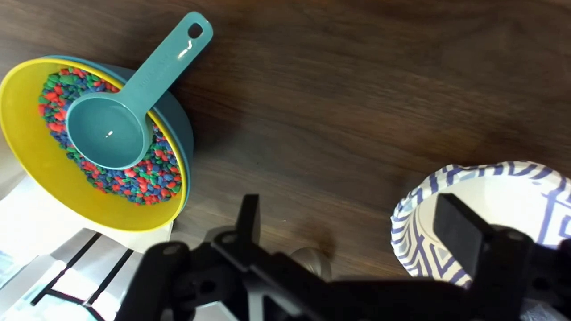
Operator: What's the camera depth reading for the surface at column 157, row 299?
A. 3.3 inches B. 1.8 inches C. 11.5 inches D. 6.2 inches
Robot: A.
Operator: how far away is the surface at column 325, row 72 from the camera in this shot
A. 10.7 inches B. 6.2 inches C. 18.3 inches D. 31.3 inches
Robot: A.
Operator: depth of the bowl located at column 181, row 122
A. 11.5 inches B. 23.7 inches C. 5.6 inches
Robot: A.
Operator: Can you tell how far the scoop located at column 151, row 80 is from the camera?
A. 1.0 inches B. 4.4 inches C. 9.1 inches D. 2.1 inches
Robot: C.
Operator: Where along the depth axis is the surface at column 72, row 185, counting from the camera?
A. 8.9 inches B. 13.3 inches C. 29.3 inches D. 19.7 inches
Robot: B.
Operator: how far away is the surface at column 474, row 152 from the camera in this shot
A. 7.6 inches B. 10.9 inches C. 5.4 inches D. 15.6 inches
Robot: B.
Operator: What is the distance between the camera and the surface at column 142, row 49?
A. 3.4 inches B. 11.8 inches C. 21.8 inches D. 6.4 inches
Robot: B.
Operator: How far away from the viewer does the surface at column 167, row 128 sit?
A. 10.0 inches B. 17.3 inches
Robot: A.
